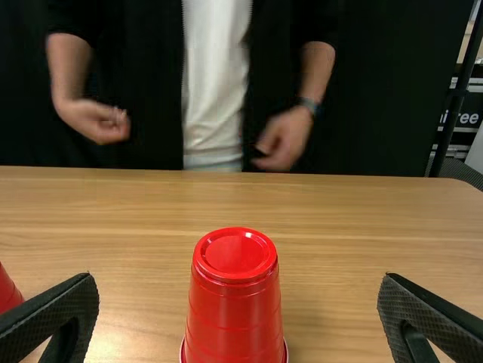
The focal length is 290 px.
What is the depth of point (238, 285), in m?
0.19
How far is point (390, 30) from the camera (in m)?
0.70
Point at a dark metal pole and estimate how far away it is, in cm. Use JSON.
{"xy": [460, 82], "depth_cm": 81.1}
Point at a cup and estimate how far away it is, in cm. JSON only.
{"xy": [234, 323], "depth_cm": 20.2}
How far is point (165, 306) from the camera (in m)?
0.31
